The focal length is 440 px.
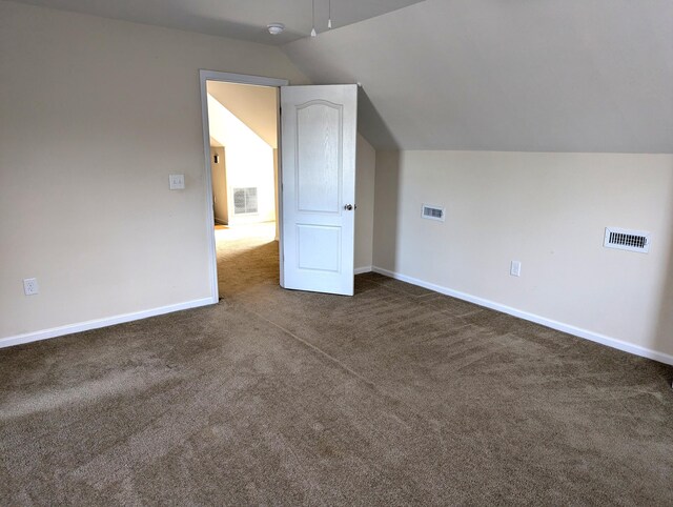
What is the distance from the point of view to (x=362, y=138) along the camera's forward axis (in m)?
4.87

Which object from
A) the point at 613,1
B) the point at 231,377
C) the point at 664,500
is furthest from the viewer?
the point at 231,377

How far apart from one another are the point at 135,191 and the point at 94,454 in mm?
2126

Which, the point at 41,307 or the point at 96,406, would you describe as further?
the point at 41,307

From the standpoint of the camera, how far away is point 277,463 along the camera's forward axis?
202 centimetres

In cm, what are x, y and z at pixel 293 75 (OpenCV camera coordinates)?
(-41, -173, 428)

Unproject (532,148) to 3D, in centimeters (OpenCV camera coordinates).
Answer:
(156, -83, 352)

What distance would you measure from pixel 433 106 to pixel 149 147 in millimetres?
2373

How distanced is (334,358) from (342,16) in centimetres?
242

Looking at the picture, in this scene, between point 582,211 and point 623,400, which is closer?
point 623,400

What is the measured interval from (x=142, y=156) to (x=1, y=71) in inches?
39.4

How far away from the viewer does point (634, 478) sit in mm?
1945

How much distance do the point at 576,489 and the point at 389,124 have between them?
3.39 m

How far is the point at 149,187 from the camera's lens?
3.62 m

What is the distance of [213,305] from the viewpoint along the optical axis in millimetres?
4066

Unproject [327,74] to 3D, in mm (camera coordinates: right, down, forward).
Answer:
(-84, -1682, 4145)

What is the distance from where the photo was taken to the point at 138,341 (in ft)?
10.9

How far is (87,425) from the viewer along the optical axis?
2287 mm

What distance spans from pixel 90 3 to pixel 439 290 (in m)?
3.69

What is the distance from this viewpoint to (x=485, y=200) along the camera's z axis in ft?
13.0

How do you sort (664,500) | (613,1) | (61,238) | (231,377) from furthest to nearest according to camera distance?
(61,238)
(231,377)
(613,1)
(664,500)

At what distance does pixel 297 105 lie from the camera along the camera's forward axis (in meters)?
4.12

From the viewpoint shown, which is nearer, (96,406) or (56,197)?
(96,406)
